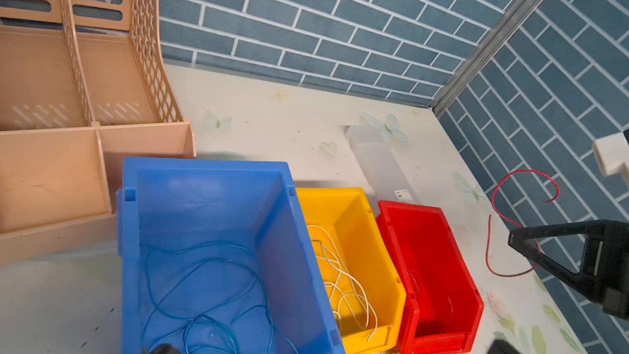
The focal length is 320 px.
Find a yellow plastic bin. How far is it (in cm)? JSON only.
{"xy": [336, 209], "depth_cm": 42.9}
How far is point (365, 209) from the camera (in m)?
0.407
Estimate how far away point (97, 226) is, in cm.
29.9
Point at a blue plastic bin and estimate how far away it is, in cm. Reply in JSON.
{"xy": [214, 204], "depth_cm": 33.8}
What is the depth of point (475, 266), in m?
0.559
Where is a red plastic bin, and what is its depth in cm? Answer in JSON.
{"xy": [443, 307], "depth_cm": 44.0}
